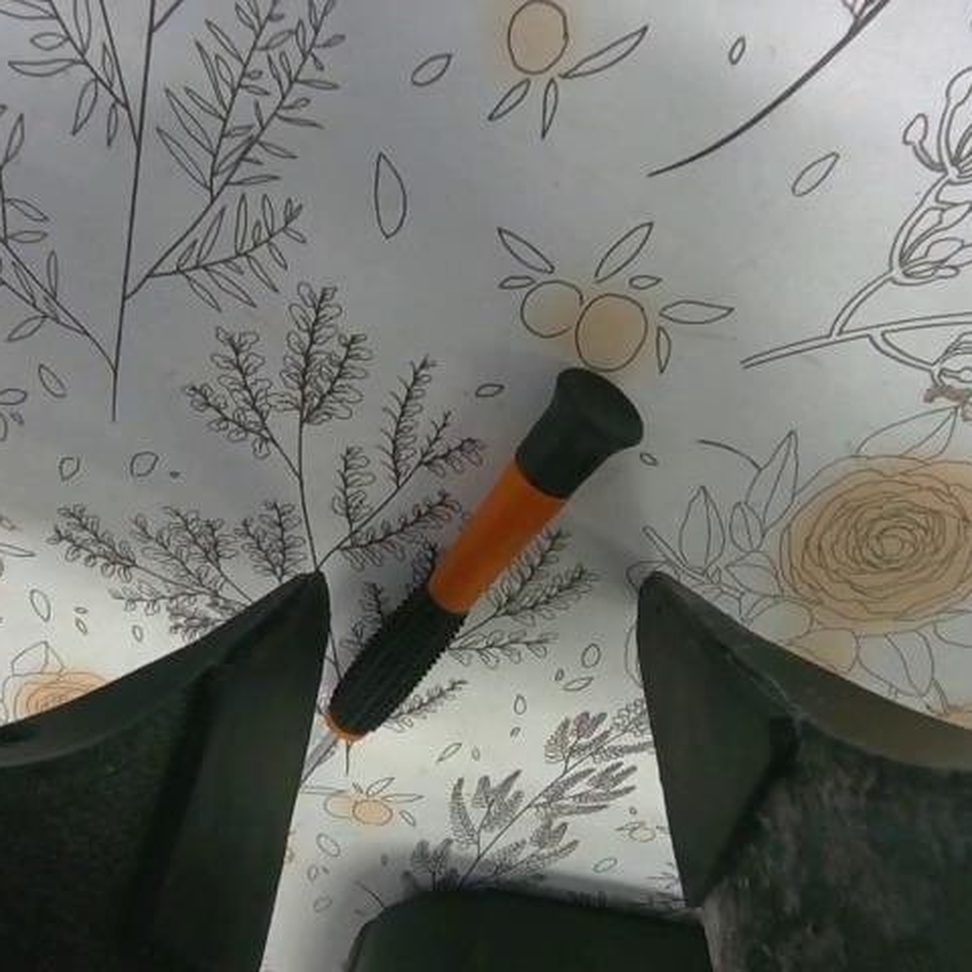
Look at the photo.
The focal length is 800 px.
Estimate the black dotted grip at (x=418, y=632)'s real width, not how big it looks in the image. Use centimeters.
1.3 centimeters
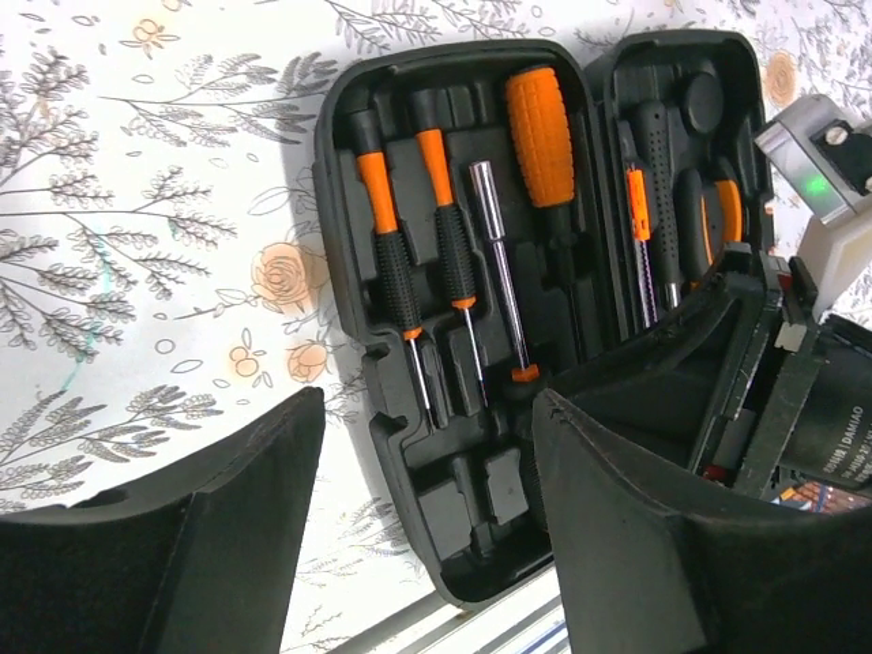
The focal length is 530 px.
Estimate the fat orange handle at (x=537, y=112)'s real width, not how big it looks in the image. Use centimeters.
2.7 centimeters
